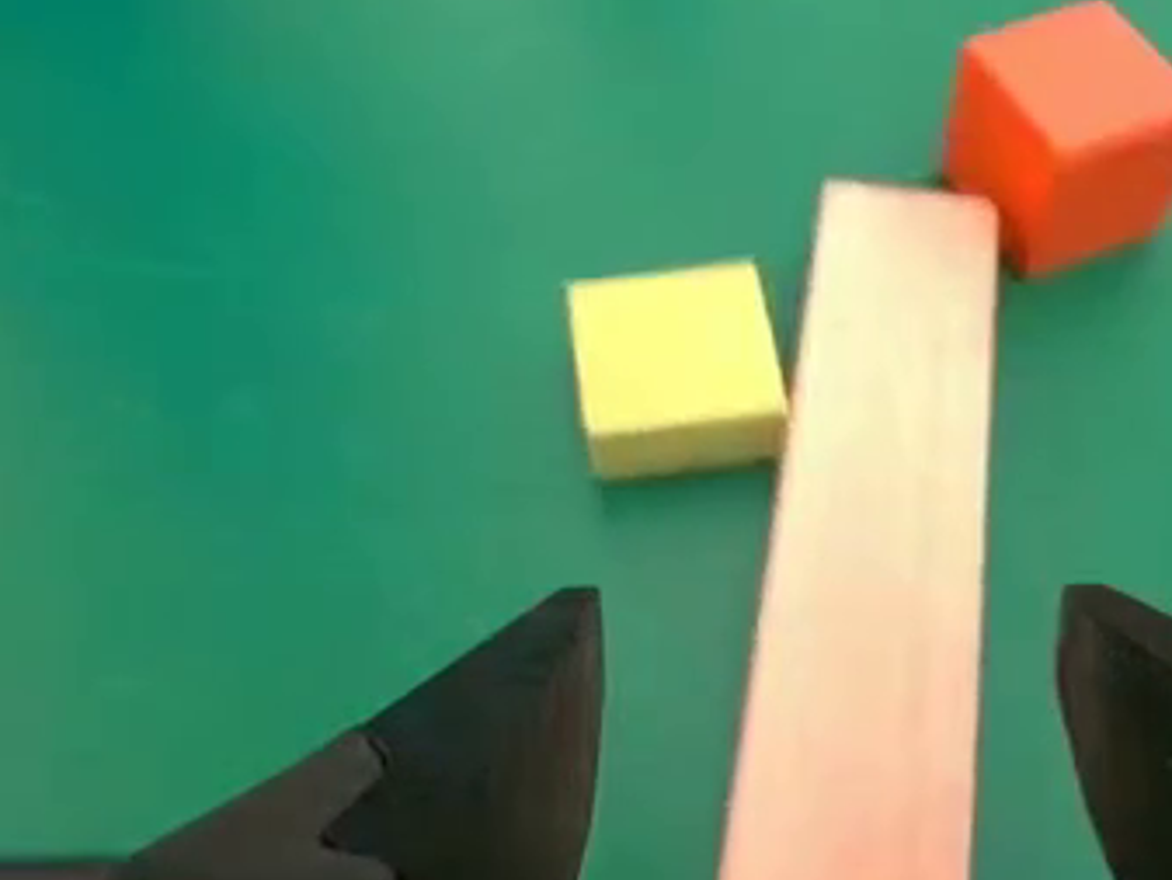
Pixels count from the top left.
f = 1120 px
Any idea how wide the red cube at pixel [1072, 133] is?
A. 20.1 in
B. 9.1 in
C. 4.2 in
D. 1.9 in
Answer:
D
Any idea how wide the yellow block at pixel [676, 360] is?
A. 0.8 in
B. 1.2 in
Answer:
B
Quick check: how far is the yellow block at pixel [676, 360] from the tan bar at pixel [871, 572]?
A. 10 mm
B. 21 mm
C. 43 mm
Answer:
C
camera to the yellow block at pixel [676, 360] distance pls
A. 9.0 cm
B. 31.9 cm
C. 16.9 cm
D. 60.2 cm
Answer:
C
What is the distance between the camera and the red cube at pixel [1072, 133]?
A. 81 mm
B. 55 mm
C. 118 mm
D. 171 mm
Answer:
D
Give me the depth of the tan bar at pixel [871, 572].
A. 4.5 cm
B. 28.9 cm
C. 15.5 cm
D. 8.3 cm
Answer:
C
